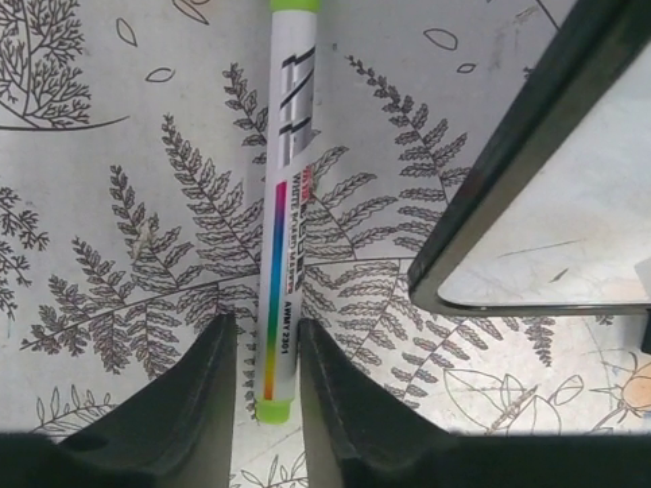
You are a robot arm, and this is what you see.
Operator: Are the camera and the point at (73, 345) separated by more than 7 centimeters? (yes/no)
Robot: yes
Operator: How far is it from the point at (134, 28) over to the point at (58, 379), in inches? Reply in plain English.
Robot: The straight-line distance between the point at (134, 28) and the point at (58, 379) is 3.6 inches.
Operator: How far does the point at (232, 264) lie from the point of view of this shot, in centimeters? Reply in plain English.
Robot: In camera coordinates, the point at (232, 264) has a depth of 14.7 centimeters.
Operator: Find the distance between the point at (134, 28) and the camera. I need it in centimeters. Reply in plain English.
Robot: Looking through the camera, the point at (134, 28) is about 13.2 centimeters away.
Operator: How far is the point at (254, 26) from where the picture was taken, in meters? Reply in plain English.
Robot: The z-distance from the camera to the point at (254, 26) is 0.135 meters.
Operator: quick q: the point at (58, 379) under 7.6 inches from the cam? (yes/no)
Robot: yes
